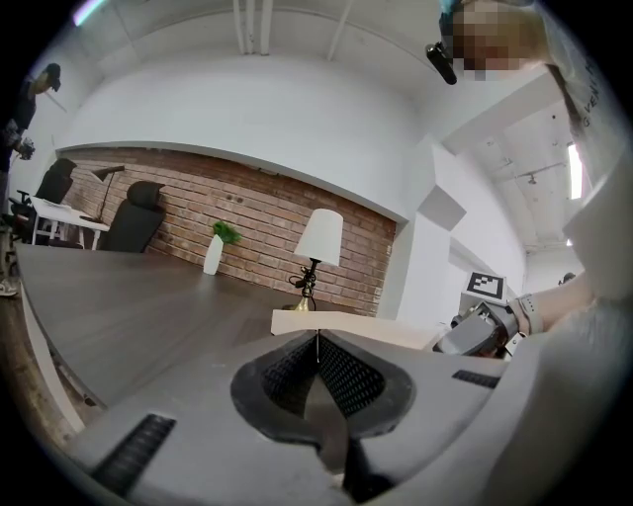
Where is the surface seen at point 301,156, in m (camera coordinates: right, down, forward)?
(-0.104, -0.578, 0.798)

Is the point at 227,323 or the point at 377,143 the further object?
the point at 377,143

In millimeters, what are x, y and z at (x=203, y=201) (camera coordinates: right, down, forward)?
(-728, -329, 778)

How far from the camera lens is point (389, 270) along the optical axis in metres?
1.005

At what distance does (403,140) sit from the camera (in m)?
1.011

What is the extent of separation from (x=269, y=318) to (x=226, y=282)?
0.374 m

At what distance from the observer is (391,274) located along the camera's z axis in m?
0.974

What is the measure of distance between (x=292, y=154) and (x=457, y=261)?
5.866ft

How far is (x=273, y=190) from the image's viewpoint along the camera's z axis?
88.2cm

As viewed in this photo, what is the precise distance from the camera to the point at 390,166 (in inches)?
37.16

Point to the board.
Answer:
(335,325)

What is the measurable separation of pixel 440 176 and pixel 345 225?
29.42 inches

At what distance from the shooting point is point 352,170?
0.866 meters

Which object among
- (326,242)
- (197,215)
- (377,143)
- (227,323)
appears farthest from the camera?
(377,143)

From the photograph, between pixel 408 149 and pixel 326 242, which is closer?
pixel 326 242

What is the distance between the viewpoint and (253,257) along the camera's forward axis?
2.731 ft

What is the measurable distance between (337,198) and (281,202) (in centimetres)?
37.6

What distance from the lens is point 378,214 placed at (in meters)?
1.039
